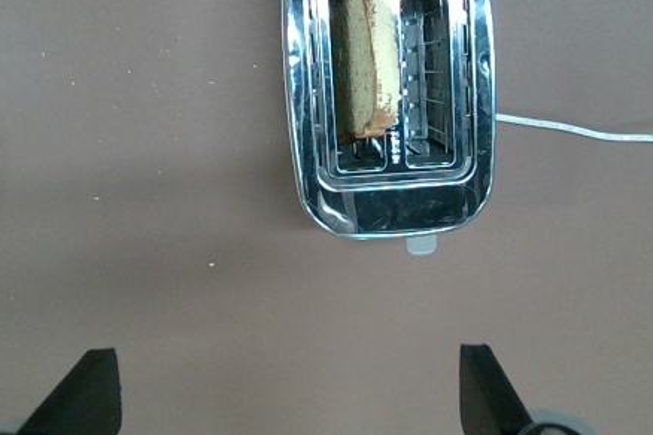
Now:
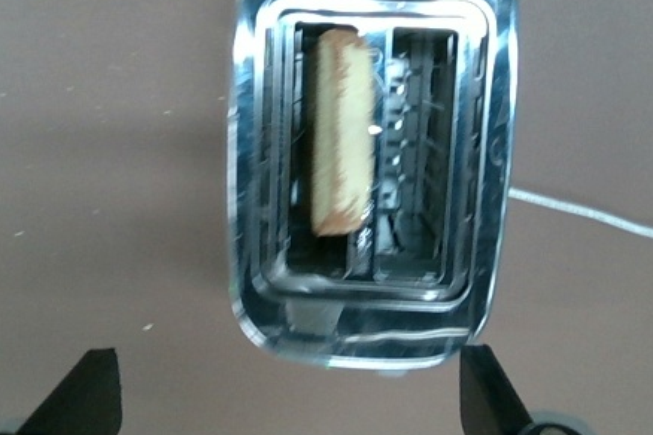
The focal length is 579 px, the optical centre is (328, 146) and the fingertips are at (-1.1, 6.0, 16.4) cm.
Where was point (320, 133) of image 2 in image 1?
[357, 60]
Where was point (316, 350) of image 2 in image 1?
[367, 228]
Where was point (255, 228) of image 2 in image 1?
[314, 139]
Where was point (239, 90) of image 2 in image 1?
[292, 37]
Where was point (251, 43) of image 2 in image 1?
[298, 3]
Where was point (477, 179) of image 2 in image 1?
[472, 85]
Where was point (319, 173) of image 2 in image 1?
[359, 90]
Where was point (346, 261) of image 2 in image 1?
[383, 158]
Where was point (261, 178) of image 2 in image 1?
[314, 101]
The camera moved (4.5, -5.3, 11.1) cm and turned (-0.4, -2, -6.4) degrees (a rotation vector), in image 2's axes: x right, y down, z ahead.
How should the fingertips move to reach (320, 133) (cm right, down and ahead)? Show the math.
Match in image 1: (357, 60)
Lens distortion: small
Corrected for the turn = (357, 60) rotated by (0.4, 2, 6.4) degrees = (387, 61)
Disparity in y = 61 - 133 = -72 px
Pixels from centre = 61 - 146 = -85 px
Depth = (focal length * move down - pixels from centre * move ahead) / disparity = (579 * (-5.3) - (-85) * 11.1) / (-72) = (-3068.7 - (-943.5)) / (-72) = -2125.2 / (-72) = 29.5 cm
Right of the camera = (x - centre x) * depth / focal length = (320 - 328) * 29.5 / 579 = -0.4 cm
Down from the camera = (y - centre y) * depth / focal length = (133 - 146) * 29.5 / 579 = -0.7 cm
From the fingertips = (right, down, depth) - fingertips = (-0.4, -0.7, 29.5) - (-1.1, 6.0, 16.4) = (0.7, -6.7, 13.1) cm
Between the fingers? no
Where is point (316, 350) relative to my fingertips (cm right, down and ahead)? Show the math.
Match in image 1: (367, 228)
Lens distortion: small
Corrected for the turn = (367, 228) rotated by (0.4, 2, 6.4) degrees = (378, 229)
Disparity in y = 229 - 350 = -121 px
Pixels from centre = 229 - 146 = 83 px
Depth = (focal length * move down - pixels from centre * move ahead) / disparity = (579 * (-5.3) - 83 * 11.1) / (-121) = (-3068.7 - 921.3) / (-121) = -3990 / (-121) = 33.0 cm
Right of the camera = (x - centre x) * depth / focal length = (316 - 328) * 33.0 / 579 = -0.7 cm
Down from the camera = (y - centre y) * depth / focal length = (350 - 146) * 33.0 / 579 = 11.6 cm
From the fingertips = (right, down, depth) - fingertips = (-0.7, 11.6, 33.0) - (-1.1, 6.0, 16.4) = (0.4, 5.6, 16.6) cm
Between the fingers? no
